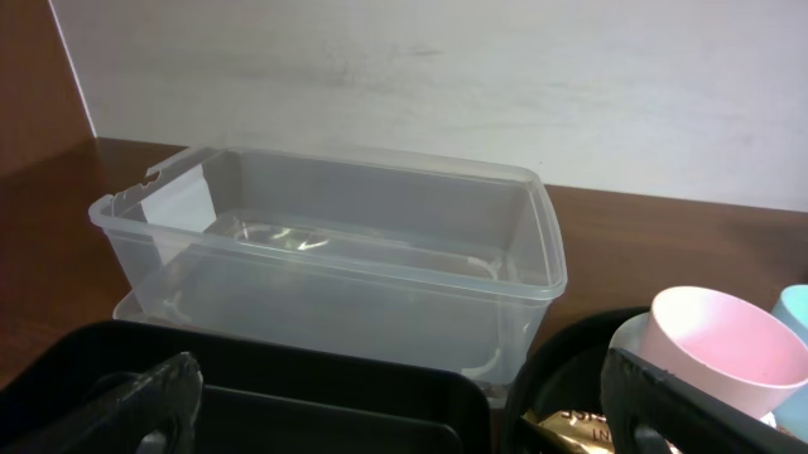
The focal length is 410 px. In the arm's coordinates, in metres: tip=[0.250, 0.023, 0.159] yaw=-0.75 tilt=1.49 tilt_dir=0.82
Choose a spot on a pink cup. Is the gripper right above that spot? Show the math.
Pink cup: at (716, 341)
Going straight down, the gripper lands: below the picture
Error right in the picture ≈ 0.214 m
Error up in the picture ≈ 0.128 m
Picture right, in the arm's axes = (cos(yaw), sin(yaw)) = (cos(-0.75), sin(-0.75)) = (0.732, -0.682)
Picture up, in the arm's axes = (-sin(yaw), cos(yaw)) = (0.682, 0.732)
Move = error right · picture right + error up · picture up = 0.214 · (0.732, -0.682) + 0.128 · (0.682, 0.732) = (0.244, -0.052) m
Goal = tip + move = (0.250, 0.023) + (0.244, -0.052) = (0.494, -0.029) m
Length of the move = √(0.244² + (-0.052)²) = 0.249 m
Lined up (within 0.02 m)? 0.249 ≥ 0.02, so no
